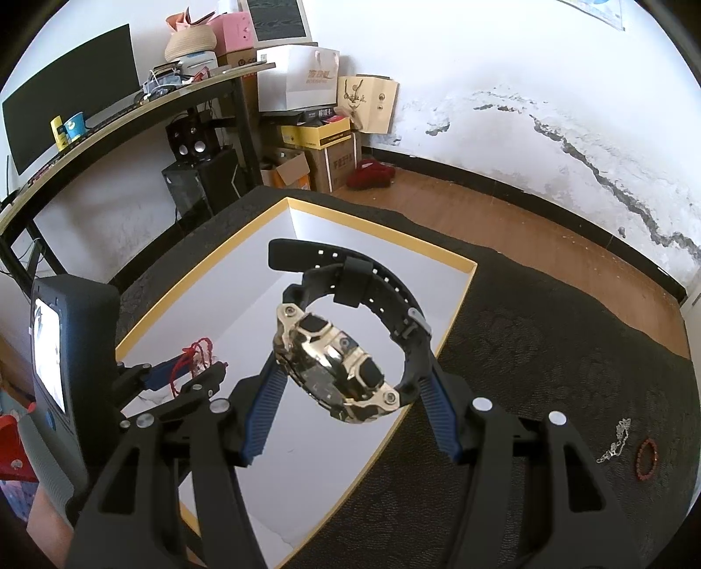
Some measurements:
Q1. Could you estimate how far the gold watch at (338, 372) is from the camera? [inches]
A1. Roughly 3.4 in from the viewpoint.

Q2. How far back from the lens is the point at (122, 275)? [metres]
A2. 0.995 m or so.

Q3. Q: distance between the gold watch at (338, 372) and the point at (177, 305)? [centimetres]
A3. roughly 24.4 cm

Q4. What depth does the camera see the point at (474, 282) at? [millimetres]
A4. It's about 359 mm away.

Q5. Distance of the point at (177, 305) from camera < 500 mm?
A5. Yes.

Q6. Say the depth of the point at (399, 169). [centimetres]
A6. Estimated at 157.7 cm.

